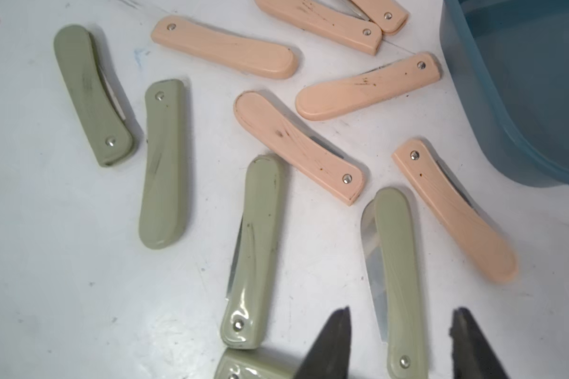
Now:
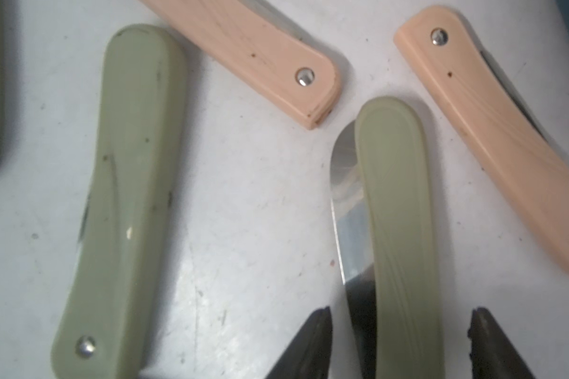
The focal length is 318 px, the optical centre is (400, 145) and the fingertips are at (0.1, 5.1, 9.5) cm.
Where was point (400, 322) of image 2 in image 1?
[400, 308]
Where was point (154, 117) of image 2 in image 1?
[272, 203]
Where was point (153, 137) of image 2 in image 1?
[272, 213]
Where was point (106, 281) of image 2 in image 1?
[249, 290]
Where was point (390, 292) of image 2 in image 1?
[394, 292]
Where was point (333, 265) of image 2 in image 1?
[363, 279]
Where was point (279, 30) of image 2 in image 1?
[334, 155]
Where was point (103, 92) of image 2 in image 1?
[246, 191]
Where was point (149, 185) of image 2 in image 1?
[270, 238]
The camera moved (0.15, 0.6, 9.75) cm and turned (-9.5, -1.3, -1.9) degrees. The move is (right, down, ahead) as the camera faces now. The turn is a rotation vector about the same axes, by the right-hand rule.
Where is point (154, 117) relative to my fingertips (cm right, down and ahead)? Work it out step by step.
In image 1: (272, 203)
Lens distortion: small
With the camera's turn undone = (272, 203) rotated by (9.5, 1.3, 1.9) degrees = (281, 145)
Parallax in x = 281 - 154 = 127 px
Pixels from centre = 281 - 400 = -119 px
Depth = (focal length * move right - pixels from centre * move ahead) / parallax = (318 * 0.15 - (-119) * 9.75) / 127 = (47.7 - (-1160.25)) / 127 = 1207.95 / 127 = 9.5 cm
Right of the camera = (x - centre x) * depth / focal length = (154 - 400) * 9.5 / 318 = -7.3 cm
Down from the camera = (y - centre y) * depth / focal length = (117 - 145) * 9.5 / 318 = -0.8 cm
Offset = (right, down, depth) - fingertips = (-7.3, -0.8, 9.5) - (0.1, 5.1, 9.5) = (-7.4, -5.9, 0.0) cm
Between the fingers? no
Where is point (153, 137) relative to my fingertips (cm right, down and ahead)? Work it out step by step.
In image 1: (272, 213)
Lens distortion: small
With the camera's turn undone = (272, 213) rotated by (9.5, 1.3, 1.9) degrees = (282, 155)
Parallax in x = 282 - 153 = 129 px
Pixels from centre = 282 - 400 = -118 px
Depth = (focal length * move right - pixels from centre * move ahead) / parallax = (318 * 0.15 - (-118) * 9.75) / 129 = (47.7 - (-1150.5)) / 129 = 1198.2 / 129 = 9.3 cm
Right of the camera = (x - centre x) * depth / focal length = (153 - 400) * 9.3 / 318 = -7.2 cm
Down from the camera = (y - centre y) * depth / focal length = (137 - 145) * 9.3 / 318 = -0.2 cm
Offset = (right, down, depth) - fingertips = (-7.2, -0.2, 9.3) - (0.1, 5.1, 9.5) = (-7.3, -5.3, -0.2) cm
Between the fingers? no
